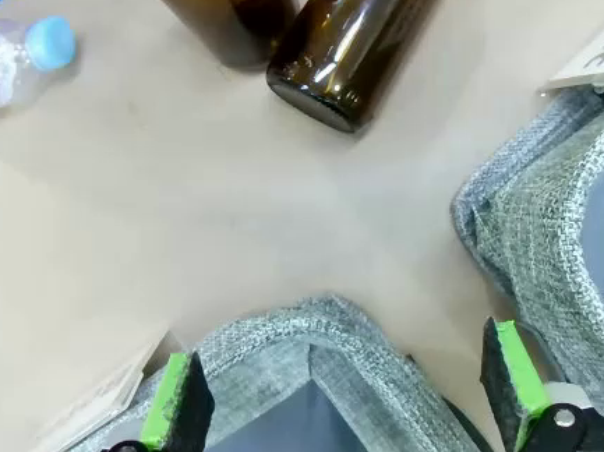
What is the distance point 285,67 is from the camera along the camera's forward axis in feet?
0.699

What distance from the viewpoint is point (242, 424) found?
0.247 m

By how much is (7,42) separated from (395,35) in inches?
8.83

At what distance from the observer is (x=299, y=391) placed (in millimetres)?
243

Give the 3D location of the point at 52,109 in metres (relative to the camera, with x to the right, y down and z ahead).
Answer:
(-0.160, -0.074, 0.291)

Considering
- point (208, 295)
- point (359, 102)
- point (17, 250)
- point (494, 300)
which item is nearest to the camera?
point (359, 102)

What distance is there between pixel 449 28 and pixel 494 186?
88mm

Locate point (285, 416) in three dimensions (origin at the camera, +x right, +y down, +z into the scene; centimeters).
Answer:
(-0.9, 9.6, 24.3)

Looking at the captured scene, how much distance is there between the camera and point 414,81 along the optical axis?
0.249 m

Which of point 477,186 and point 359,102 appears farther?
point 477,186

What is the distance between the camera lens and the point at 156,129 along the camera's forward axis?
275 millimetres

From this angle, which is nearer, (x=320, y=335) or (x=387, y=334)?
(x=320, y=335)

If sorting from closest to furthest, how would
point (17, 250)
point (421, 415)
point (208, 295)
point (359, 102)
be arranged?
point (421, 415) → point (359, 102) → point (208, 295) → point (17, 250)

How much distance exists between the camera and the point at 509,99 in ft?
0.783

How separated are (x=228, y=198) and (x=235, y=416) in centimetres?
11.4

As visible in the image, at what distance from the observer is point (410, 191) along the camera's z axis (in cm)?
24.6

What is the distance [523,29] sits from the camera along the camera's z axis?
0.239m

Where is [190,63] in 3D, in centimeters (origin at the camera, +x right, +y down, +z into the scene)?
(-6.4, -9.2, 27.4)

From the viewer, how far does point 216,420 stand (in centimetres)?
24.9

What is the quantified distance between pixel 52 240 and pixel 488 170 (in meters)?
0.252

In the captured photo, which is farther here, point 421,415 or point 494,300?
point 494,300

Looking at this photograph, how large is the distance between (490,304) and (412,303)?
3.9 centimetres

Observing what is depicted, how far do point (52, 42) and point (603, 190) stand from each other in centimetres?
31.0
